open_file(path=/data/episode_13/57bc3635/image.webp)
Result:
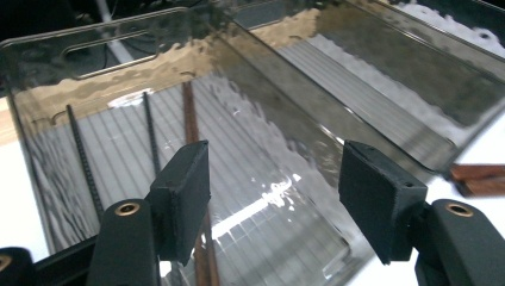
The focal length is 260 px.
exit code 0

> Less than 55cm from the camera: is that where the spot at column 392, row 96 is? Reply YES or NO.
YES
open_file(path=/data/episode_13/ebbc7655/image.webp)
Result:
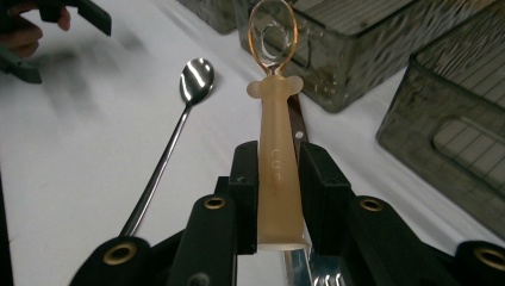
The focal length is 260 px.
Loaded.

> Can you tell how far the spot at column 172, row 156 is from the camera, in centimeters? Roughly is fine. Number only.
22
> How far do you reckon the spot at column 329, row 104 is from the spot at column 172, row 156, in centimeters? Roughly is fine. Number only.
14
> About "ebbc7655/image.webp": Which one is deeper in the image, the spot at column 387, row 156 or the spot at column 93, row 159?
spot at column 93, row 159
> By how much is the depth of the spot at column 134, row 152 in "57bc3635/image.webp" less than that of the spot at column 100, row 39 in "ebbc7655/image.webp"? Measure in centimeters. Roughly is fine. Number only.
12
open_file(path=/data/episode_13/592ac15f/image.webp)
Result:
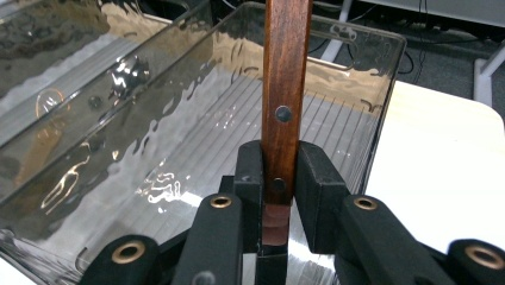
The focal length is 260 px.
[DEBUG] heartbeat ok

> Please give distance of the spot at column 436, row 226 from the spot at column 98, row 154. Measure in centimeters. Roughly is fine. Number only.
25
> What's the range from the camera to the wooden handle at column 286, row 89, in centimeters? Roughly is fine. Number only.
8
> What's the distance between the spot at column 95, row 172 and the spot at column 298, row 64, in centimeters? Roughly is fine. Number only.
15
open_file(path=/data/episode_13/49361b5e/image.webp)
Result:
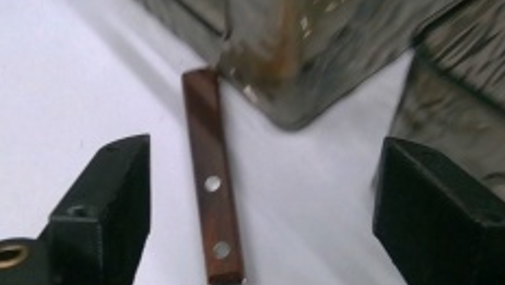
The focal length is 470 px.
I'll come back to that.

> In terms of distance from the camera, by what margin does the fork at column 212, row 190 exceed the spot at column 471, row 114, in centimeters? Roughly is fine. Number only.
6
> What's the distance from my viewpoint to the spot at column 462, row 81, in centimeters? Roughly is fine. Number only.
11
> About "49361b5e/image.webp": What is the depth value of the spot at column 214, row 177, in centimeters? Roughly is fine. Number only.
18
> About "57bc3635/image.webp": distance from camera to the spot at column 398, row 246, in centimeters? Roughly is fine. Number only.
7
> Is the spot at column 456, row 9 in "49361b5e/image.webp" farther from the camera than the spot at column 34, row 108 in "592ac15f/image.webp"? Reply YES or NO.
NO
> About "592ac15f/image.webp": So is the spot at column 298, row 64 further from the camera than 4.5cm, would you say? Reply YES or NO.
YES
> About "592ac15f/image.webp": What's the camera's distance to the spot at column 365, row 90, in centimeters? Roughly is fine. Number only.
26
